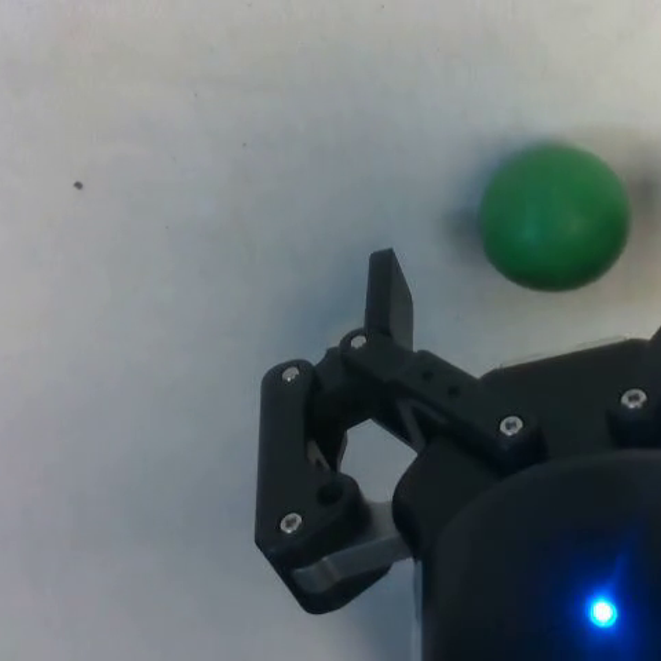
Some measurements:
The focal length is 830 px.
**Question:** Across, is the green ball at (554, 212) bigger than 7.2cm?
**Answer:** no

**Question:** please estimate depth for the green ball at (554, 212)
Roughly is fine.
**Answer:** ~0.23m

